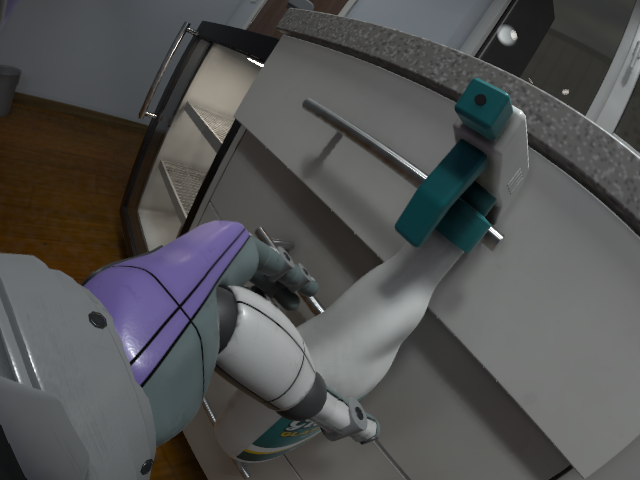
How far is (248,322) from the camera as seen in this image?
0.09 meters

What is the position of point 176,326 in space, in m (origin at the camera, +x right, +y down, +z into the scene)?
(-0.032, 0.019, 0.062)

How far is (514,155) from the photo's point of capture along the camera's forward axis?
0.11 metres

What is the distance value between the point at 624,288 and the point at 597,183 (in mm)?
70

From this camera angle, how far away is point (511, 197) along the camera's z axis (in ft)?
0.48

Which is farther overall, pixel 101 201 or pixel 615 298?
pixel 101 201

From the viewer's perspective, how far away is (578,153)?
14.6cm

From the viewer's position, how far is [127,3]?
1.31 meters

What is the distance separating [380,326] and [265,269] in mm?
67

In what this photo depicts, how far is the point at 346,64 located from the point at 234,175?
0.788 feet

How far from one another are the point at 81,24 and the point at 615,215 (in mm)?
2453

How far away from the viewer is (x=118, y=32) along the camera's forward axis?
4.623 ft

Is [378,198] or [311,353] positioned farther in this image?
[378,198]

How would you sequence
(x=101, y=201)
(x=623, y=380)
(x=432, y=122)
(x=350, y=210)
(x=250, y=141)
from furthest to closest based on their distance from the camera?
(x=101, y=201)
(x=250, y=141)
(x=350, y=210)
(x=432, y=122)
(x=623, y=380)

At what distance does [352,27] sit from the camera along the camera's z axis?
0.28 m

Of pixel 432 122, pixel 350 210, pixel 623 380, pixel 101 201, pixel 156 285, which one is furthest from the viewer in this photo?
pixel 101 201

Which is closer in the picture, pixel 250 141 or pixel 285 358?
pixel 285 358

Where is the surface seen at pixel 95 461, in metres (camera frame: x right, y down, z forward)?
(-0.033, 0.032, 0.028)

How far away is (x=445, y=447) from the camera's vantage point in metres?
0.22

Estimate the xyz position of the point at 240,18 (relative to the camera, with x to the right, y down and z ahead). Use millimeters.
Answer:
(-557, -1551, 1716)

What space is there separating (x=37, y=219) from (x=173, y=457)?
97.4 cm

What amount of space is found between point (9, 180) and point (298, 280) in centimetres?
148.2

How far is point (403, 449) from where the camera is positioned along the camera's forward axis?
0.24 metres
